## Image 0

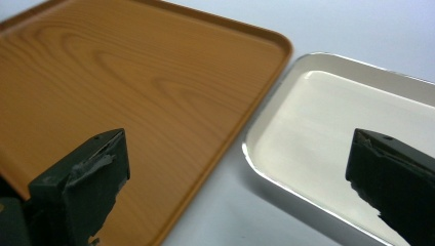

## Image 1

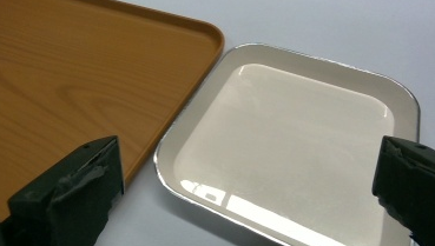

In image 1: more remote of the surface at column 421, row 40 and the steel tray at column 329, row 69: surface at column 421, row 40
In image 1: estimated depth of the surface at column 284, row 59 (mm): 222
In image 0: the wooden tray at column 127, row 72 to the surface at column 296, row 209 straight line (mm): 213
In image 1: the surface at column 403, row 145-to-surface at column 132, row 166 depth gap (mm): 93
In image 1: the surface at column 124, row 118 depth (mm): 203
